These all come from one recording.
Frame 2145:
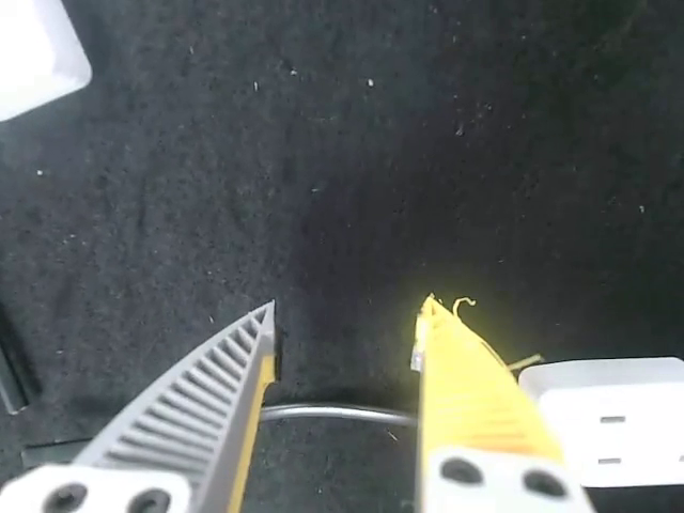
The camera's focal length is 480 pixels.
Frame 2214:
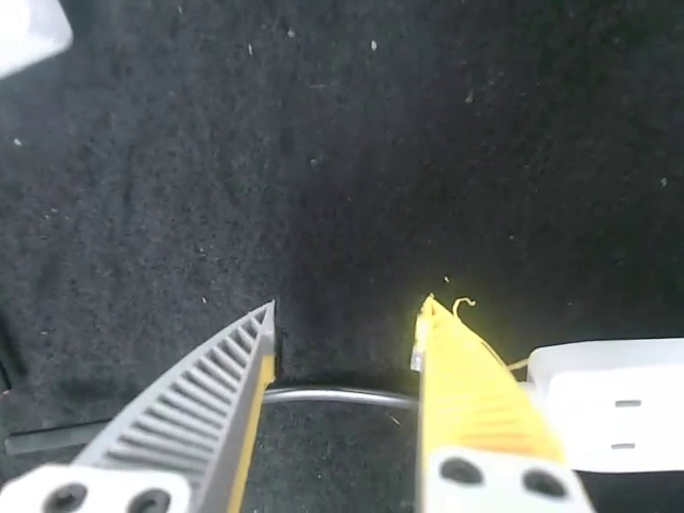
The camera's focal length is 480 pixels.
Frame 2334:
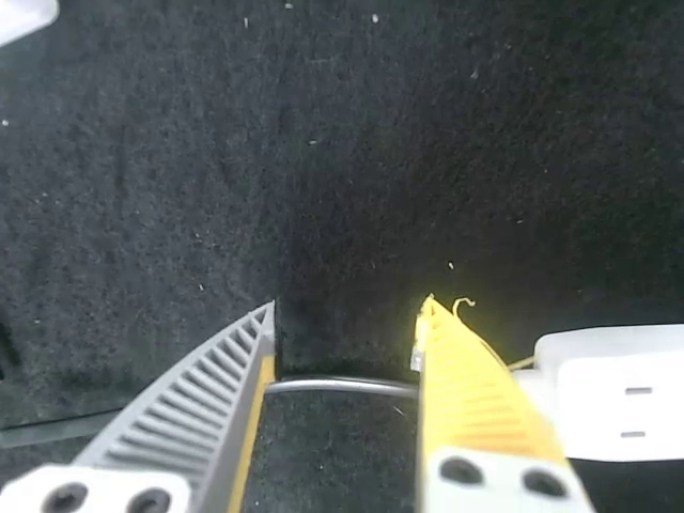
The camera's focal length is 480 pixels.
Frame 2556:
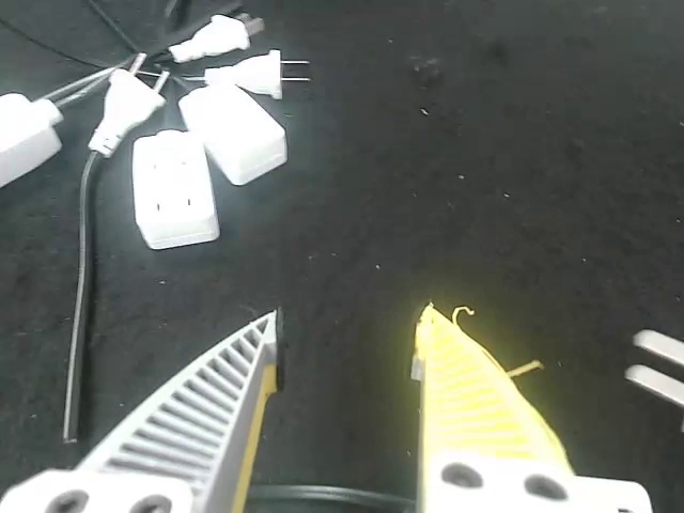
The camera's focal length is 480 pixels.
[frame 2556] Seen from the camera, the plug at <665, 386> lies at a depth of 191 mm.
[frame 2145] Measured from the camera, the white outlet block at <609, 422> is 122 mm away.
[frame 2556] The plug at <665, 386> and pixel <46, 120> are 288 mm apart.
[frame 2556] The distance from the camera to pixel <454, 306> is 206 mm.
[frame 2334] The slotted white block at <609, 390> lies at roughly 113 mm from the camera.
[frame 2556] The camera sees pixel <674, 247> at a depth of 230 mm.
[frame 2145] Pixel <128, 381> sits 145 mm from the camera.
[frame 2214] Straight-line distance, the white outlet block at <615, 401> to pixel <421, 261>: 56 mm.
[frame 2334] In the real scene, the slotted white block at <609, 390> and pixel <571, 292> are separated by 28 mm, point to point.
